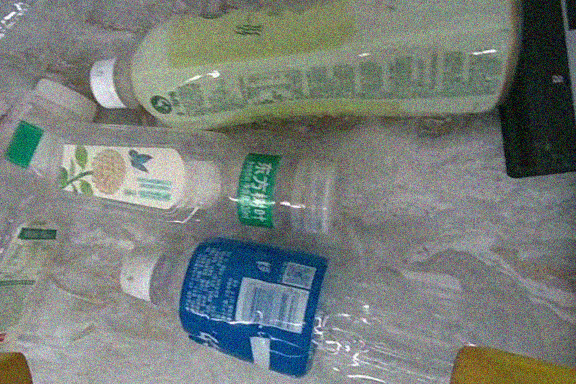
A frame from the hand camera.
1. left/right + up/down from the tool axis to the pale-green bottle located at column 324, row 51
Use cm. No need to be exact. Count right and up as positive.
4, 5
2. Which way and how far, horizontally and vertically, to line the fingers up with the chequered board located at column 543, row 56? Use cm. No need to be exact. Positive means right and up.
13, 5
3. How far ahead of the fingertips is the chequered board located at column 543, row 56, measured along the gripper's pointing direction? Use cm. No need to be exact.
13
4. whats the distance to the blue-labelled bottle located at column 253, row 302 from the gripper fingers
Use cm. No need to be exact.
11
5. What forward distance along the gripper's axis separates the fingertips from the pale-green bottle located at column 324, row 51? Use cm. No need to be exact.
14
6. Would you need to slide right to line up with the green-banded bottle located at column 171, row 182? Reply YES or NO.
NO
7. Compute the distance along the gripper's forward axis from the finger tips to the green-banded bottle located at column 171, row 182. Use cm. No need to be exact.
14
